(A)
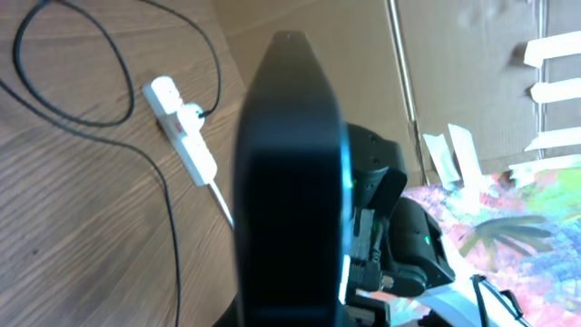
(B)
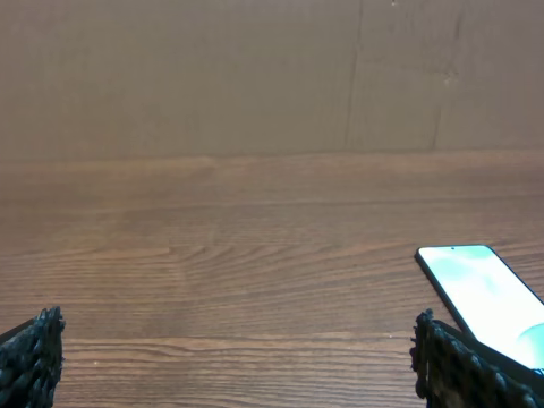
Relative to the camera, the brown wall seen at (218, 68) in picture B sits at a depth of 55.6 centimeters.
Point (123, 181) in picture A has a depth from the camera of 42.1 centimeters.
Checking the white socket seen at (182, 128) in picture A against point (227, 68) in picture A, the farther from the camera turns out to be point (227, 68) in picture A.
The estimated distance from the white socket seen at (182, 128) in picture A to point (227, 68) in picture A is 36.0 centimeters.
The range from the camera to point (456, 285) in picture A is 27.6 centimeters.
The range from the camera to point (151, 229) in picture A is 45.0 centimeters.
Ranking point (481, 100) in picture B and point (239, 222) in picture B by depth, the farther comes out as point (481, 100) in picture B.
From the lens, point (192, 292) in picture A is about 50.2 centimeters away.
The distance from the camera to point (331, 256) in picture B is 38.9 centimeters.
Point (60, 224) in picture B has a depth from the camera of 43.7 centimeters.
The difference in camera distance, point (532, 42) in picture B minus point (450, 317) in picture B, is 24.9 centimeters.
